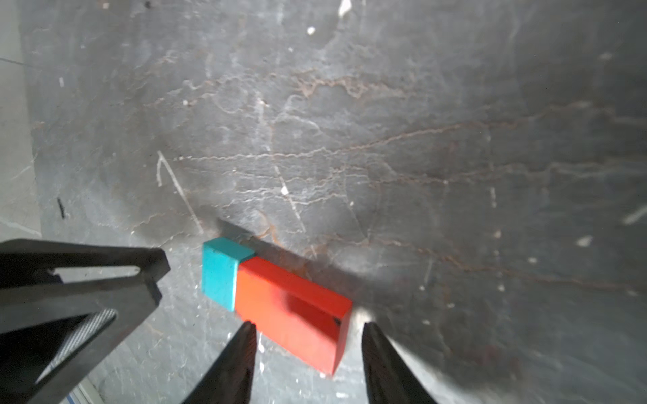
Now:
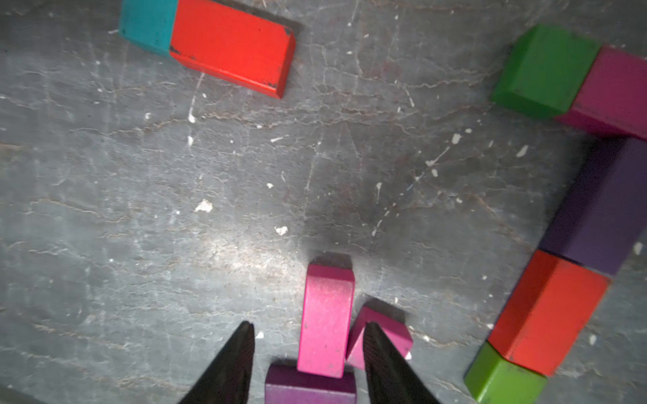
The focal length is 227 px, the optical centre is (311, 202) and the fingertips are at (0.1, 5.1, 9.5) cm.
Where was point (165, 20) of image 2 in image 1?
[229, 288]
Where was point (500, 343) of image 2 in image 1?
out of view
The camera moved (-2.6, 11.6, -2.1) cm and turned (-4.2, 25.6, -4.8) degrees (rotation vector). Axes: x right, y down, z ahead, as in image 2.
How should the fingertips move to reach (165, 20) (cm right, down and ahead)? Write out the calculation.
Same point in image 1: (229, 288)
Lens distortion: small
With the camera's turn undone = (229, 288) rotated by (4.2, -25.6, 4.8) degrees = (76, 281)
Disparity in y = 281 - 20 = 261 px
Pixels from centre = 281 - 202 = 79 px
Depth = (focal length * move down - pixels from centre * move ahead) / disparity = (227 * 11.6 - 79 * (-2.1)) / 261 = (2633.2 - (-165.9)) / 261 = 2799.1 / 261 = 10.7 cm
Right of the camera ~ -6.9 cm
Down from the camera ~ -8.1 cm
Offset = (right, down, depth) - fingertips = (-6.9, -8.1, 10.7) - (0.1, 5.1, 9.5) = (-7.0, -13.2, 1.2) cm
If I closed now, would that point be between the fingertips? no
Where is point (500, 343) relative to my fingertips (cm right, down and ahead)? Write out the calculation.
Same point in image 1: out of view, so can't triangulate
Estimated depth ~ 13.5 cm
Right of the camera ~ 11.3 cm
Down from the camera ~ 7.8 cm
Offset = (right, down, depth) - fingertips = (11.3, 7.8, 13.5) - (0.1, 5.1, 9.5) = (11.2, 2.7, 4.0) cm
If I closed now, would that point be between the fingertips? no
